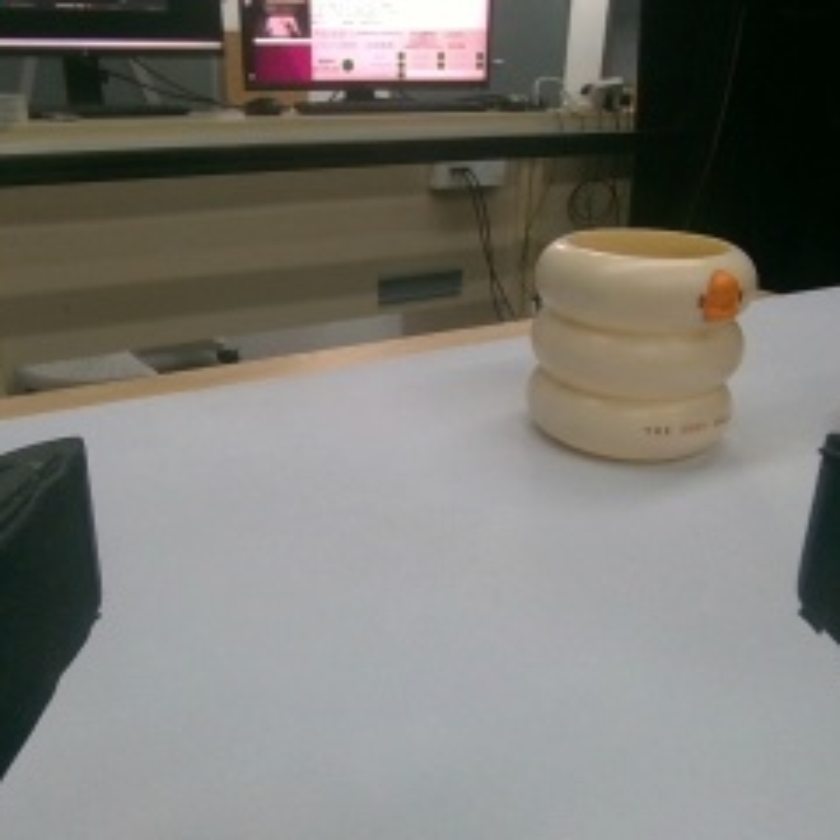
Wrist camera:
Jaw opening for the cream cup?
Approx. 10 centimeters.
